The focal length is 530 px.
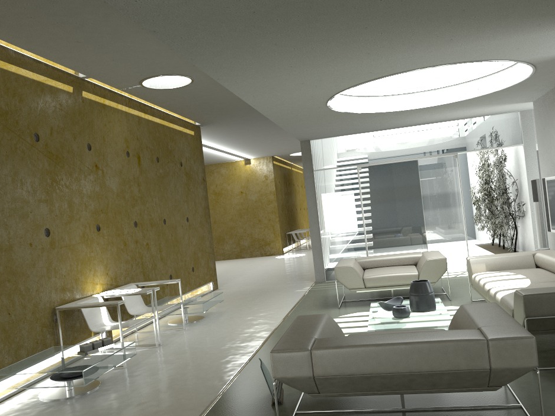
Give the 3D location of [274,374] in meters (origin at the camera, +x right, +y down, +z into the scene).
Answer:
(-0.02, 0.99, 3.10)

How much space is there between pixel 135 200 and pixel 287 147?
28.0 ft

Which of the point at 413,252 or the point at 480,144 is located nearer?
the point at 413,252

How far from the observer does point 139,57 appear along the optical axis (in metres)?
5.91

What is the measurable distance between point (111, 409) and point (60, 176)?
2.82m

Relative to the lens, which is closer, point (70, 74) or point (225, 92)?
point (70, 74)

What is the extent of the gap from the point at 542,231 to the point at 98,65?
6584mm

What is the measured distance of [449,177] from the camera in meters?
9.43

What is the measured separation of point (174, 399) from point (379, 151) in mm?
6688

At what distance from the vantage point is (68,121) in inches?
239

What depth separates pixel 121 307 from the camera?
6.76 m

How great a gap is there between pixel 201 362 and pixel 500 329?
10.1ft

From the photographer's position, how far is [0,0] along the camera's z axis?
4156 mm

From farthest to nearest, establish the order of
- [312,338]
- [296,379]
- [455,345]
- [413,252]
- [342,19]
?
[413,252] → [342,19] → [312,338] → [296,379] → [455,345]

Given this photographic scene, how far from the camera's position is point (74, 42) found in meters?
5.25

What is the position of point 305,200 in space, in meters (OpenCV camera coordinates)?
(1.29, -0.35, 23.95)

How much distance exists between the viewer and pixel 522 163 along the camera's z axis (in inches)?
370

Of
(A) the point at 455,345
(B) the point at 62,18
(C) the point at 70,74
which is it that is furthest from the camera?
(C) the point at 70,74

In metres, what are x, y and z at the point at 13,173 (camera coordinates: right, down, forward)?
(-2.55, -0.34, 5.06)

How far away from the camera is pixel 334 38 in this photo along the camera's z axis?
4.14 m

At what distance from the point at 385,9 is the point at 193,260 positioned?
6627 mm

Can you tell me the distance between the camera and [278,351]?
122 inches
